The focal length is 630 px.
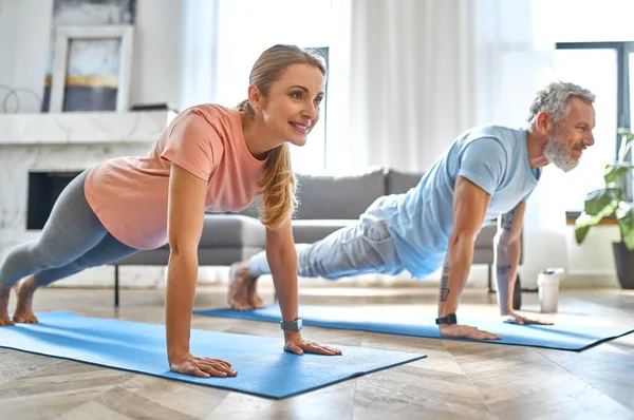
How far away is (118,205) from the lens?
5.68 ft

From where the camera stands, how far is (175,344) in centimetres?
137

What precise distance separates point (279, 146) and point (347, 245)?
0.92 m

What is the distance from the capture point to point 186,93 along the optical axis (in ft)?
17.2

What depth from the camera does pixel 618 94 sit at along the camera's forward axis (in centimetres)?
504

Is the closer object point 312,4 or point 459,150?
point 459,150

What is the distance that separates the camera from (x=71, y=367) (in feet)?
4.86

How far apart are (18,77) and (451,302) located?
186 inches

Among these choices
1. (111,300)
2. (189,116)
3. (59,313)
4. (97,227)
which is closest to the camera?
(189,116)

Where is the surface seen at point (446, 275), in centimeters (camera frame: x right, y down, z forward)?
(41, 21, 199)

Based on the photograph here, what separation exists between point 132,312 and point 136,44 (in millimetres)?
3249

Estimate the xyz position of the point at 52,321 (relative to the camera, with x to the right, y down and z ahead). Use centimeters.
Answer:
(-99, 42, 237)

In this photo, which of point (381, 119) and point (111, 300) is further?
point (381, 119)

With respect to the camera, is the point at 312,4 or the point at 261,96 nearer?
the point at 261,96

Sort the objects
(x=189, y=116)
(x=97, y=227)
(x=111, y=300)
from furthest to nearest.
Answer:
1. (x=111, y=300)
2. (x=97, y=227)
3. (x=189, y=116)

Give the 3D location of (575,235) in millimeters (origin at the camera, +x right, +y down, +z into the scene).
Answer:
(1877, 188, 4602)

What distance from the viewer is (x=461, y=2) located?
16.4 feet

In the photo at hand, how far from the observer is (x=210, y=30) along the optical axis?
17.2ft

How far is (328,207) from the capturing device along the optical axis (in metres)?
4.29

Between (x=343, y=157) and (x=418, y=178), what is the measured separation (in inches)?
34.0

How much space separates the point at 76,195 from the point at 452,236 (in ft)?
3.74

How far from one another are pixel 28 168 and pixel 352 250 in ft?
11.7

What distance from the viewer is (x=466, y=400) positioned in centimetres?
113
